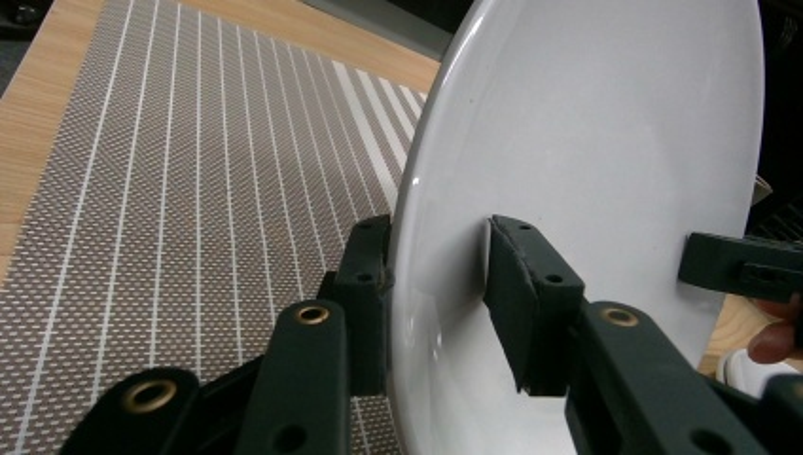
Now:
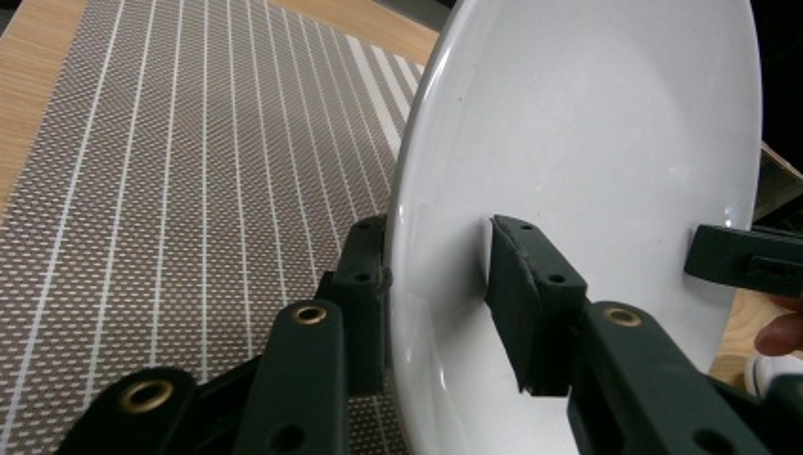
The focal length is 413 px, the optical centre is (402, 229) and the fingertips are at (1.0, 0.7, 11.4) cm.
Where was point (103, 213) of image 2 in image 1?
[106, 232]
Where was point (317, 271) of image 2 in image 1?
[303, 289]
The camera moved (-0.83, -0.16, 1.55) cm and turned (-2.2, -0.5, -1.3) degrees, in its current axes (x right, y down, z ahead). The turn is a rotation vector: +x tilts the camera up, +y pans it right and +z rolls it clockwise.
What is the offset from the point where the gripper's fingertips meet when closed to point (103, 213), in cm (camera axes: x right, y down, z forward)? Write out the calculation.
Same point in image 1: (106, 232)
Lens distortion: small
With the camera's turn undone = (106, 232) rotated by (2.2, 0.5, 1.3) degrees = (111, 210)
Shift in x = 111 - 103 = 8 px, too small to triangulate
Depth: about 13.0 cm
Right of the camera = (x - centre x) * depth / focal length = (103 - 402) * 13.0 / 413 = -9.4 cm
Down from the camera = (y - centre y) * depth / focal length = (213 - 229) * 13.0 / 413 = -0.5 cm
From the fingertips = (right, down, depth) - fingertips = (-9.4, -0.5, 13.0) - (1.0, 0.7, 11.4) = (-10.4, -1.2, 1.6) cm
Would the fingertips close on that exact spot? no
